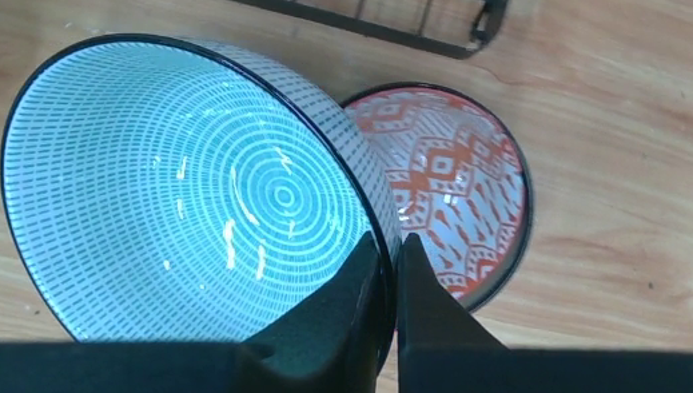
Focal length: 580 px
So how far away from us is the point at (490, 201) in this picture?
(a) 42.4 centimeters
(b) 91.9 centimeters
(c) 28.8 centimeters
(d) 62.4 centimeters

c

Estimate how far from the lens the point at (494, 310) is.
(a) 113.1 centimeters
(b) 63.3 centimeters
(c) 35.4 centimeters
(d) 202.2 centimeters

c

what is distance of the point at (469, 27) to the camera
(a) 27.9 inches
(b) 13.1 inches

b

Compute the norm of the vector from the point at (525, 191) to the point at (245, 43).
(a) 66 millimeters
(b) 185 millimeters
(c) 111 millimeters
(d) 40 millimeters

b

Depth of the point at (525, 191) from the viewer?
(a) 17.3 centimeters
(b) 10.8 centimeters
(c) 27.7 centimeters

c

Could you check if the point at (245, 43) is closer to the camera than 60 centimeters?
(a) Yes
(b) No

a

